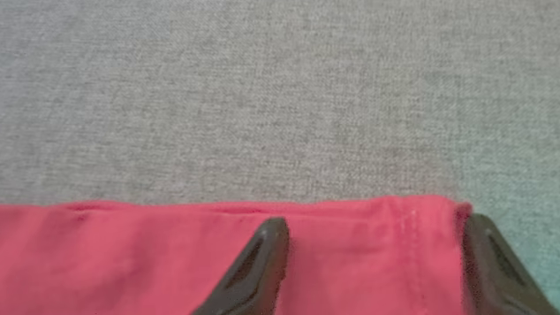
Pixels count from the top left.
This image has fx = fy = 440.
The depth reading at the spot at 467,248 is 96 mm.
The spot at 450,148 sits 115 mm from the camera.
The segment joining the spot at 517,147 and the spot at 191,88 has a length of 101 mm.
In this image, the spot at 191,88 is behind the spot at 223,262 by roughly 34 mm.
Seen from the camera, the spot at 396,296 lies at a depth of 98 mm.
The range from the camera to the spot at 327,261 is 107 mm.
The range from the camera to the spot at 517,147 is 110 mm.
